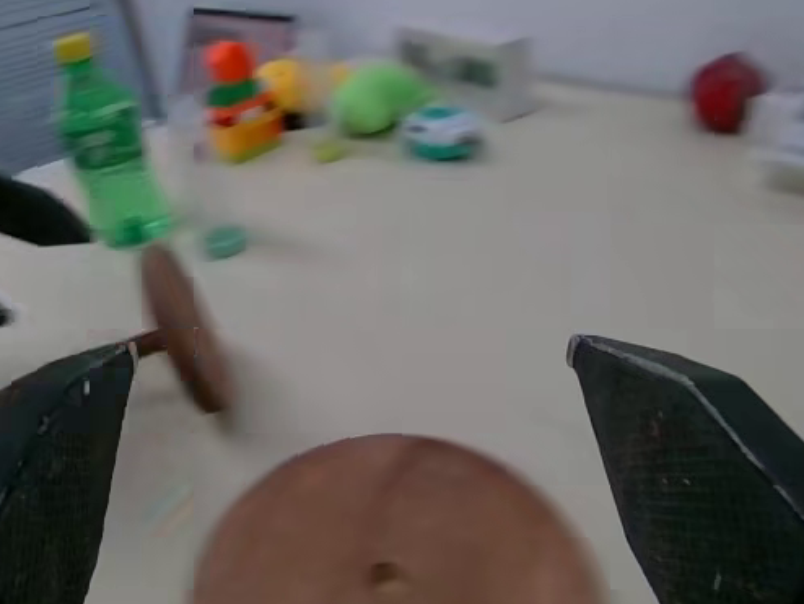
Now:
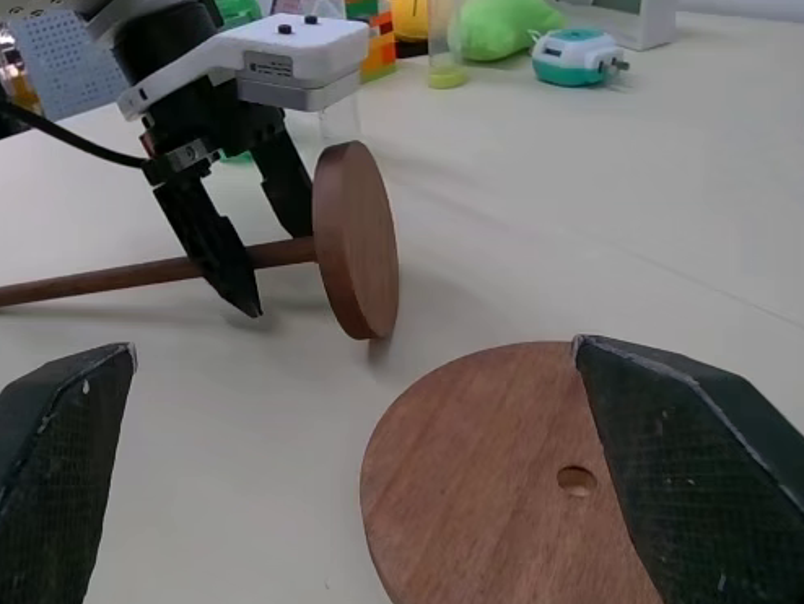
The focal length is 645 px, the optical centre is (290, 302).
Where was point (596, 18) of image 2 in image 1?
[462, 91]
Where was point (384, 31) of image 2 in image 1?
[267, 109]
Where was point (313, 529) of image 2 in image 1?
out of view
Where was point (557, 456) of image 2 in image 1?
[368, 554]
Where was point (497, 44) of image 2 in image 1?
[371, 120]
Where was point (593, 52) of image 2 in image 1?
[454, 130]
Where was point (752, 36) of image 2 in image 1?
[597, 108]
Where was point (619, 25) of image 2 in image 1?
[481, 99]
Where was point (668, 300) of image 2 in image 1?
[492, 382]
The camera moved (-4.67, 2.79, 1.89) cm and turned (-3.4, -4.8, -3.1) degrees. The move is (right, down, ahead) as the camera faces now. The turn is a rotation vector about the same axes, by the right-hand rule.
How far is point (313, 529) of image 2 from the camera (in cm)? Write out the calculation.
In image 1: out of view, so can't triangulate
Depth ≈ 22.0 cm
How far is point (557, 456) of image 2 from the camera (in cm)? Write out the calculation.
In image 1: (368, 554)
Lens distortion: small
With the camera's turn undone = (368, 554) rotated by (3.4, 4.8, 3.1) degrees = (409, 519)
Disparity in x = 409 - 557 = -148 px
Pixels from centre = 409 - 290 = 119 px
Depth = (focal length · move right - pixels from centre · move ahead) / disparity = (645 · (-4.67) - 119 · 1.89) / (-148) = (-3012.15 - 224.91) / (-148) = -3237.06 / (-148) = 21.9 cm
